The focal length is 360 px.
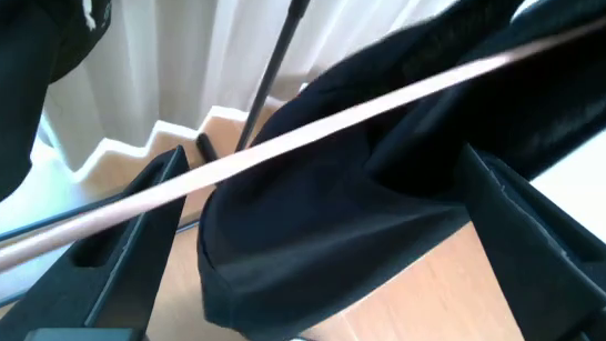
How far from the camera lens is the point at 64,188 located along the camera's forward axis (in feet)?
3.466

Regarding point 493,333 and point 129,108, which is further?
point 493,333

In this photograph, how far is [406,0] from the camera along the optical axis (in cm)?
115.7

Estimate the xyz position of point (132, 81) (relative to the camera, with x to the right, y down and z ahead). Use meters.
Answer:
(-0.436, -0.228, 0.905)

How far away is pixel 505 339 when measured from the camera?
4.292ft

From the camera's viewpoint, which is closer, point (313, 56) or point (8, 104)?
point (8, 104)

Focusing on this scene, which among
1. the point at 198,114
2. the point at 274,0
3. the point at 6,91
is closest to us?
the point at 6,91

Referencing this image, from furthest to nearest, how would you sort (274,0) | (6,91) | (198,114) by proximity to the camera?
(198,114) → (274,0) → (6,91)

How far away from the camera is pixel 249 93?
1.256 m

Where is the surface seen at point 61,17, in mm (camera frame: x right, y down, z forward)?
(-246, -156, 357)

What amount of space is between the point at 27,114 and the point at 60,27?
0.101 metres

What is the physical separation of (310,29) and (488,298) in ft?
3.879

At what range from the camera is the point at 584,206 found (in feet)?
3.982

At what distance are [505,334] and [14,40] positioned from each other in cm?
159.5

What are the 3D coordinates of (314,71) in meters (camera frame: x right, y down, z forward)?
(0.041, -0.358, 1.298)

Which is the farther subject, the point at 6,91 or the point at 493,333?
the point at 493,333

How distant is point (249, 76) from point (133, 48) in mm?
408

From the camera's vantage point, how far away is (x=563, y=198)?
126.3 centimetres

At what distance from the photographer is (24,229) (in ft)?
3.176

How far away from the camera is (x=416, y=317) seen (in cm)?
124.1

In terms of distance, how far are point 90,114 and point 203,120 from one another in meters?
0.359

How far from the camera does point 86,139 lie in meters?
1.038

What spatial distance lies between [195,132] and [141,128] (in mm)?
198
